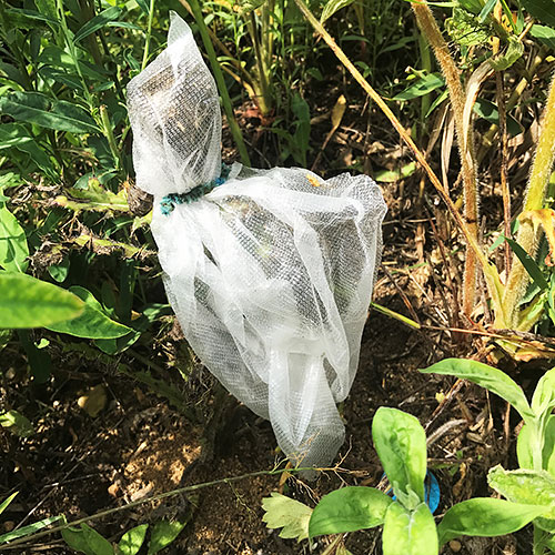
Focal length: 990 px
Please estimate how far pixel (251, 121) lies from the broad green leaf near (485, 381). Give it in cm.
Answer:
35.8
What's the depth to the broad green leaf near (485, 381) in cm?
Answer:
50.6
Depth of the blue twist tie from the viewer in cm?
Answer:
56.2
